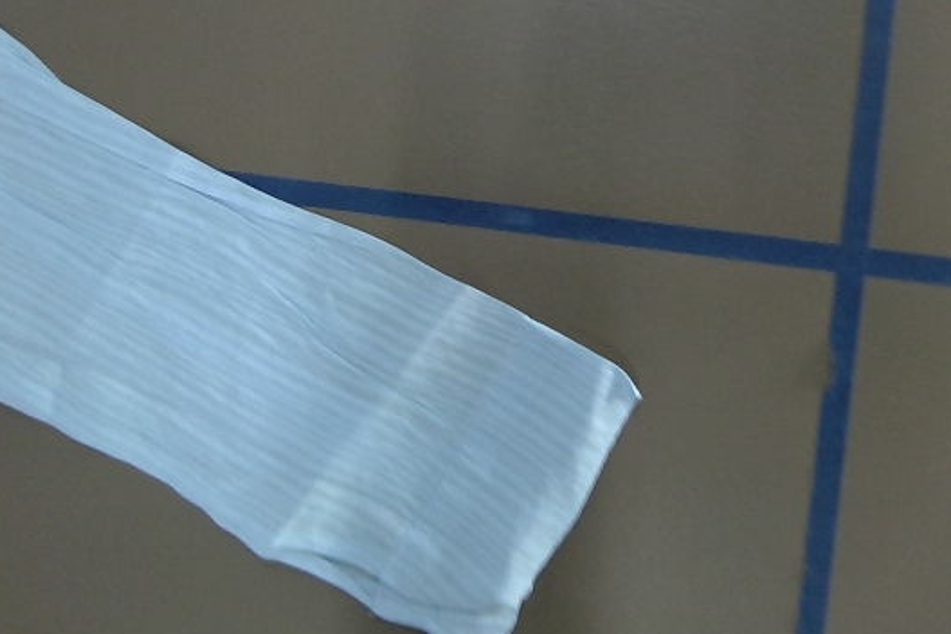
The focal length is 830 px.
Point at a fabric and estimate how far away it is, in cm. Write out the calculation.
Pixel: (397, 436)
Opposite edges: (127, 461), (275, 201)
Size in pixels = sqrt((275 - 127)^2 + (461 - 201)^2) = 299 px
True size ≈ 11.6 cm
Depth = focal length * true size / size in pixels = 830 * 11.6 / 299 = 32.2 cm
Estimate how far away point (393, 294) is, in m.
0.315
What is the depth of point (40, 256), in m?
0.330
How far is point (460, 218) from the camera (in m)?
0.314
